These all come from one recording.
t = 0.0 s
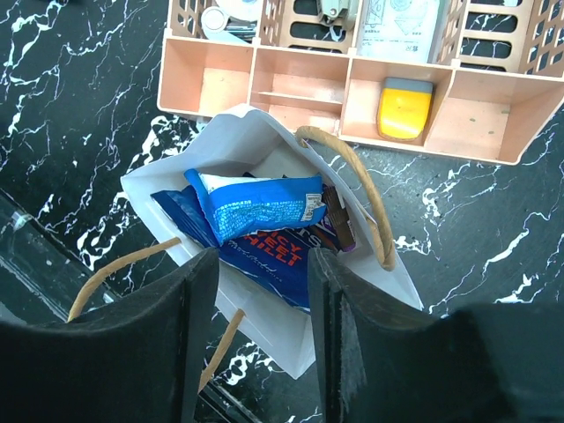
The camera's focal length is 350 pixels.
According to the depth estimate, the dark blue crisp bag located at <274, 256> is 25.9 centimetres from the camera.
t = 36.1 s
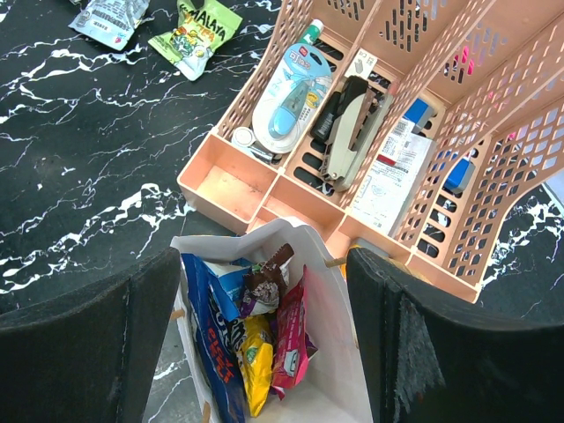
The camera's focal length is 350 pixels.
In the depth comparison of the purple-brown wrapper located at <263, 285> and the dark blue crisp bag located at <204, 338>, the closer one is the dark blue crisp bag.
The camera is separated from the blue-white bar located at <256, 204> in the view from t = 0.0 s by 23.5 centimetres.
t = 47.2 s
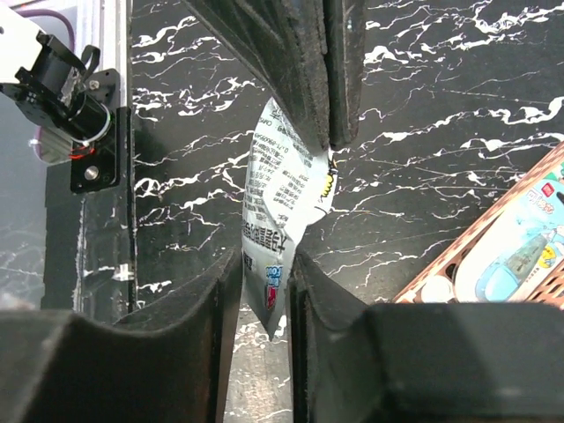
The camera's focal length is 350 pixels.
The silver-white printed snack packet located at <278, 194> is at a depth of 12.3 centimetres.
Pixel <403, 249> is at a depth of 37.8 centimetres.
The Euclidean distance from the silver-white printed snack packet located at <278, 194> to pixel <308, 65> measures 4.6 centimetres.
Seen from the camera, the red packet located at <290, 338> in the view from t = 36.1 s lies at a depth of 27.7 centimetres.
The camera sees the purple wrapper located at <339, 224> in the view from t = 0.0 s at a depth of 29.2 centimetres.
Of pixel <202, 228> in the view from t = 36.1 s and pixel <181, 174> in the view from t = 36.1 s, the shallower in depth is pixel <181, 174> in the view from t = 36.1 s.
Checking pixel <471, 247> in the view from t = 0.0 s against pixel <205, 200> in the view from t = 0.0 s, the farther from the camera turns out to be pixel <471, 247> in the view from t = 0.0 s.
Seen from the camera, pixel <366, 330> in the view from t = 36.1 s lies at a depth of 12.0 centimetres.
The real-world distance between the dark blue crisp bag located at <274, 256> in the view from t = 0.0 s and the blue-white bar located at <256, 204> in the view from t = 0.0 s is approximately 4.6 centimetres.
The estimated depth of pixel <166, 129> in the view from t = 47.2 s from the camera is 48.0 centimetres.
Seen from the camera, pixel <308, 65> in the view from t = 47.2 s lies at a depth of 9.1 centimetres.
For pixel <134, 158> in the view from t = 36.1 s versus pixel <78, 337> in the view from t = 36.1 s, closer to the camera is pixel <78, 337> in the view from t = 36.1 s.
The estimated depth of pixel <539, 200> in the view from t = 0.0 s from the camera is 34.6 centimetres.
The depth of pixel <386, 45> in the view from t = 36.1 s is 46.4 centimetres.
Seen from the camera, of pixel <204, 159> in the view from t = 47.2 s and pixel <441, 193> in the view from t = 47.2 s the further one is pixel <204, 159> in the view from t = 47.2 s.
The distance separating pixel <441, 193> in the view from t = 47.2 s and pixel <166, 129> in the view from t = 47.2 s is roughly 36.5 centimetres.
